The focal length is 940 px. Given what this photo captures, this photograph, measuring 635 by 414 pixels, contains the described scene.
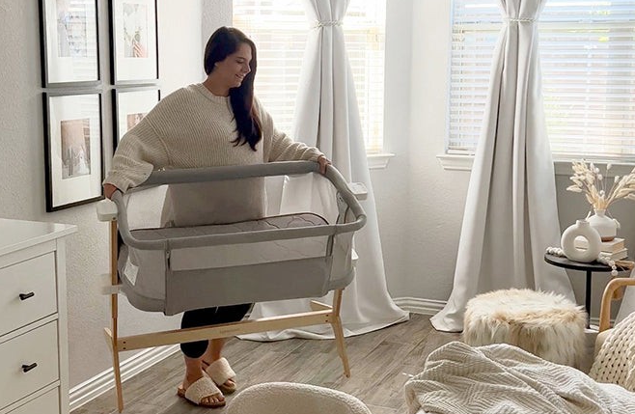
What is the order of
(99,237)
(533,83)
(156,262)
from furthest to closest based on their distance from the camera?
1. (533,83)
2. (99,237)
3. (156,262)

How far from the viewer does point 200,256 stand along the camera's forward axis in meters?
2.98

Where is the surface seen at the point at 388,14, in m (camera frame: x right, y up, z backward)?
(0.34, 0.92, -4.51)

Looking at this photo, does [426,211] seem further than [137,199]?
Yes

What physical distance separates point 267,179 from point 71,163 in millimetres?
698

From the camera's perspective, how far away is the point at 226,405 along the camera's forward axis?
3.48 meters

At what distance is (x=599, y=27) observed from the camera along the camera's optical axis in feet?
14.0

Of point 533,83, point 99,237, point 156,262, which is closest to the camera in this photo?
point 156,262

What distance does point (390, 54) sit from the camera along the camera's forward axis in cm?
455

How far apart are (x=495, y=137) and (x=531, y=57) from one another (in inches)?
15.3

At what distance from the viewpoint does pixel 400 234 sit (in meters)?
4.73

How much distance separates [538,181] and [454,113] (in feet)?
2.00

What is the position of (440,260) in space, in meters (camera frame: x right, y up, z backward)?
(0.62, -0.27, -4.69)

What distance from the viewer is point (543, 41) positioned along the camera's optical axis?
4.37 metres

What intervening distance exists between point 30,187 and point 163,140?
18.7 inches

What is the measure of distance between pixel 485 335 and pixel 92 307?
4.80 feet

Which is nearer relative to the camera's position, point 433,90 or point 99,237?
point 99,237

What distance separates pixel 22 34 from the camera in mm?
3063

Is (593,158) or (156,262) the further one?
(593,158)

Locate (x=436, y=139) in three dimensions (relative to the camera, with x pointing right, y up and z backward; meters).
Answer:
(0.59, 0.33, -4.61)

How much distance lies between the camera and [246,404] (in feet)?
6.65

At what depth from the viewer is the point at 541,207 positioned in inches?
167

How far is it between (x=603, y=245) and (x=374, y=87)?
4.52 ft
